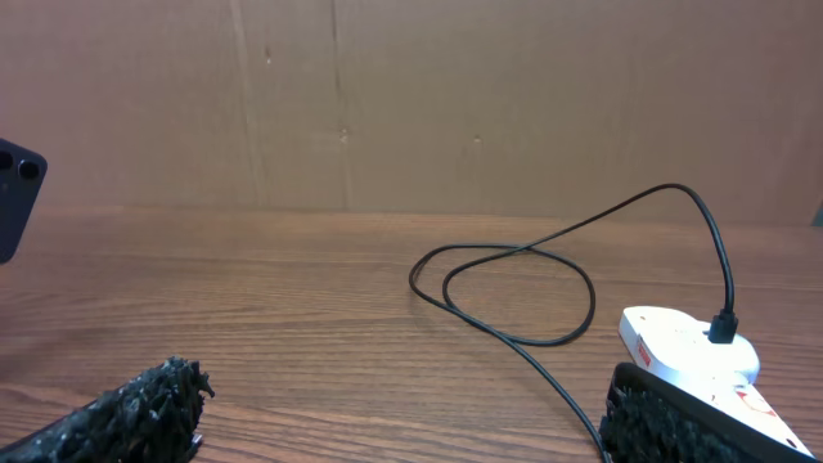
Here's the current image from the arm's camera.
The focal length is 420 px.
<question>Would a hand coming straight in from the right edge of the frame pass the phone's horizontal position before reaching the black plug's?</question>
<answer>No.</answer>
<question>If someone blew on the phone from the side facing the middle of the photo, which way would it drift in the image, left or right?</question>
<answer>Left.</answer>
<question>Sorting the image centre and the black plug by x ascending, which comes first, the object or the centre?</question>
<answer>The centre.</answer>
